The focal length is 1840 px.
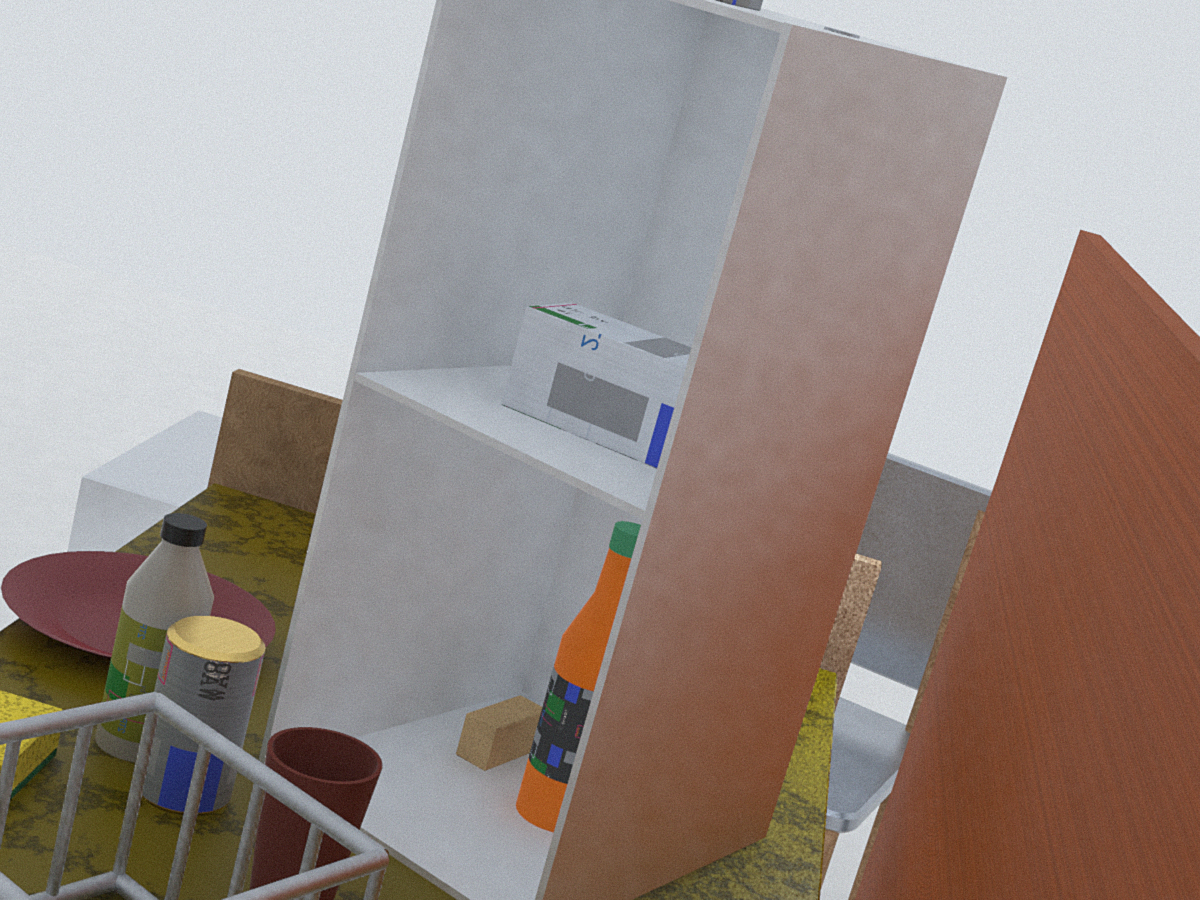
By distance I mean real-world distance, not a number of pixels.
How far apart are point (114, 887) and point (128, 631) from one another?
208 millimetres

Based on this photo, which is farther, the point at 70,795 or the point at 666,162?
the point at 666,162

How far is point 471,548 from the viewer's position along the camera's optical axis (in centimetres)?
143.7

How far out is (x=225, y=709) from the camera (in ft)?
4.009

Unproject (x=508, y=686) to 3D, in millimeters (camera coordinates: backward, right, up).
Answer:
(-1555, -77, -200)

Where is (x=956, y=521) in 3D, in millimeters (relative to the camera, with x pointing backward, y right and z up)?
(-2718, 527, -106)

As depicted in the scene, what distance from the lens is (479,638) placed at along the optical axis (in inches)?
58.78

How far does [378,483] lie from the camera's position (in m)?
1.316

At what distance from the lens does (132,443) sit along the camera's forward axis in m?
4.547

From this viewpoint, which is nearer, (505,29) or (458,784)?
(505,29)

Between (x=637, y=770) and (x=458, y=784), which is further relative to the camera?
(x=458, y=784)

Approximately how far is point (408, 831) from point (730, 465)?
35.7 centimetres

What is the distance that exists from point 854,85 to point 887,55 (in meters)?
0.037

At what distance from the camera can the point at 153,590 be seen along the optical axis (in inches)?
49.76

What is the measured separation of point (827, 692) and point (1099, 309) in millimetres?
501

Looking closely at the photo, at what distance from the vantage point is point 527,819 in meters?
1.351

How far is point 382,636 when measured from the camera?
1387 mm

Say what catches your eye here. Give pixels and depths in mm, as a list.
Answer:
- can [211, 691]: 1213 mm
